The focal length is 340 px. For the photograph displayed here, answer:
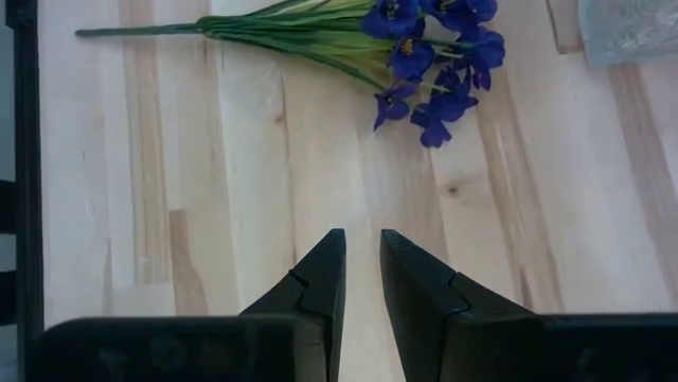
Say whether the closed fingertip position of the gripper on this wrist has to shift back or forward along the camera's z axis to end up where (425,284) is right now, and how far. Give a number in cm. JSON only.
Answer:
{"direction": "back", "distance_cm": 4.0}

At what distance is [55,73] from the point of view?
254mm

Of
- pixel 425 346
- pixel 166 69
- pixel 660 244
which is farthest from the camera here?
pixel 166 69

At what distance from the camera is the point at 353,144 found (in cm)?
22.0

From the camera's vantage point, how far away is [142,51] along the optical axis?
24.7cm

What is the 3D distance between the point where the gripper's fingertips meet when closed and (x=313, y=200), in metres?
0.113

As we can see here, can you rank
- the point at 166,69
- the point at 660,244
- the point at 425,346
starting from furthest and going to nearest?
the point at 166,69 > the point at 660,244 > the point at 425,346

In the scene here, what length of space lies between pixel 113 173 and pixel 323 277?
22.8cm

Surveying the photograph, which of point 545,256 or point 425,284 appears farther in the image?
point 545,256

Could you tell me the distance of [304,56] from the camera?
221 mm

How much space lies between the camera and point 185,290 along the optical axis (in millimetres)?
223

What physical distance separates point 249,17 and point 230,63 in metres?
0.033

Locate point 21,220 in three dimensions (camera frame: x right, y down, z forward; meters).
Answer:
(-0.225, 0.022, 0.243)

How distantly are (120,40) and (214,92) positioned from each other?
8.8cm

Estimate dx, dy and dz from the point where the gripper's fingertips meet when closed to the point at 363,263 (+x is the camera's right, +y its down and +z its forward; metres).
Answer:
(0.006, 0.027, 0.101)

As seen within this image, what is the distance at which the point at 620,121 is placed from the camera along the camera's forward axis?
201 mm

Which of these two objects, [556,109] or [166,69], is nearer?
[556,109]

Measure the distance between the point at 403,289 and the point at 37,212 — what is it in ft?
0.920

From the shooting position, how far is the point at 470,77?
0.201 m

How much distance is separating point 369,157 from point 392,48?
0.066 metres

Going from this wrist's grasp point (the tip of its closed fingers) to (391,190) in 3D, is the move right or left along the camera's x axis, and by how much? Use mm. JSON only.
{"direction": "right", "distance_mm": 23}

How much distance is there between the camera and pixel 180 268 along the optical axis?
0.738ft

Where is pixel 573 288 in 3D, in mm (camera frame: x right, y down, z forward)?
(135, 57, 194)

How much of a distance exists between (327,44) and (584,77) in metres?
0.158

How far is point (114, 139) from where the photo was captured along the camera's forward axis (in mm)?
241

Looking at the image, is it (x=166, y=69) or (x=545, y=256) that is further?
(x=166, y=69)

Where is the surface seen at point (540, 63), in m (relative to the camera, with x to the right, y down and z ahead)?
(0.126, -0.078, 0.211)
